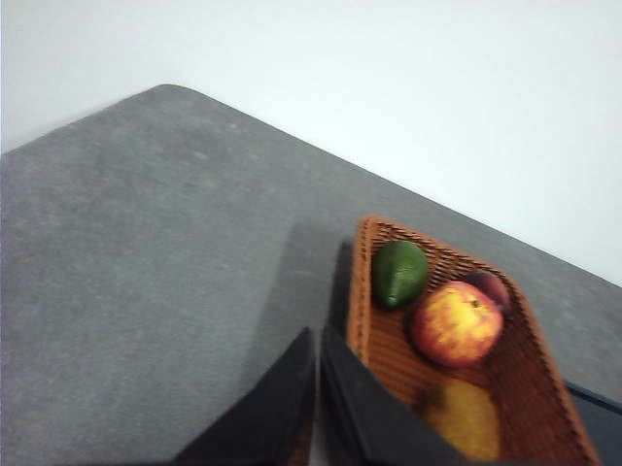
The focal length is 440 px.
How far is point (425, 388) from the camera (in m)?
0.373
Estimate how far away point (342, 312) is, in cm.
42.3
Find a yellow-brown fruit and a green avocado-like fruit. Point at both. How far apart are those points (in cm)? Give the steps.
Yellow-brown fruit: at (462, 416), depth ≈ 30.0 cm
Green avocado-like fruit: at (399, 273), depth ≈ 41.3 cm
Gap in the image plane ≈ 8.9 cm
Depth gap = 41.3 − 30.0 = 11.3 cm
Total distance = √(gap in the image plane² + depth gap²) = √(8.9² + 11.3²) = 14.4 cm
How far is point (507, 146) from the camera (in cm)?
70.9
